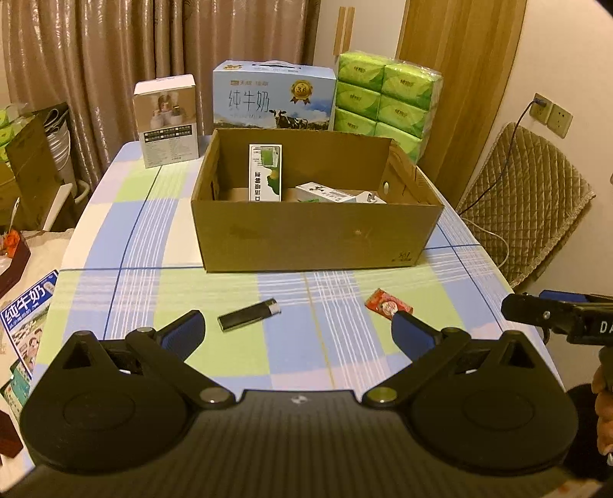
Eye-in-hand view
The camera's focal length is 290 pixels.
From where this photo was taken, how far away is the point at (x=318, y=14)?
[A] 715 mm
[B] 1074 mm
B
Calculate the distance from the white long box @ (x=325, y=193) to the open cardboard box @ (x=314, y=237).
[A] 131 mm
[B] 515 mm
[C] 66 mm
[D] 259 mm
A
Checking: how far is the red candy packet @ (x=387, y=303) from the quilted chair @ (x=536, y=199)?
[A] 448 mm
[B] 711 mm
B
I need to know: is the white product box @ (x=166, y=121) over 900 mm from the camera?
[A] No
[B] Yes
A
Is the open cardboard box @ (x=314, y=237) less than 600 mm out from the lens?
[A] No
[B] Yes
B
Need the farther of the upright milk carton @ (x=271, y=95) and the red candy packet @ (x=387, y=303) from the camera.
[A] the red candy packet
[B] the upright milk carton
B
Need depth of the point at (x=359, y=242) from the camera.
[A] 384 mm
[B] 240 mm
A
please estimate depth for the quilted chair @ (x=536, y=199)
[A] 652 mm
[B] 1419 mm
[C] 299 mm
A
